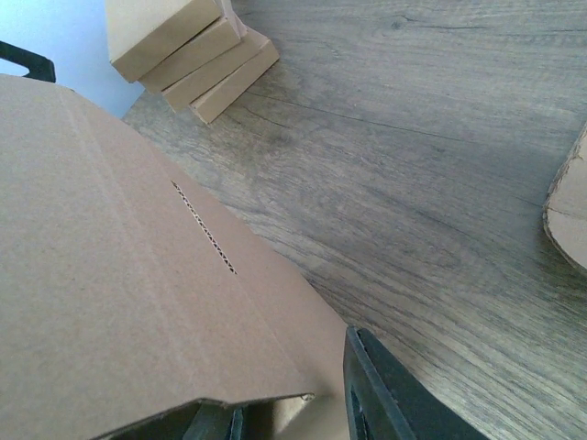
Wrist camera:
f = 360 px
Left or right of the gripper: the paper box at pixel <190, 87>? left
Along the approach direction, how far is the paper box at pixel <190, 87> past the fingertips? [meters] 0.403 m
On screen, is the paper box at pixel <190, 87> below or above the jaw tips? above
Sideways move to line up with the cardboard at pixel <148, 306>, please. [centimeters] left 3.0 cm
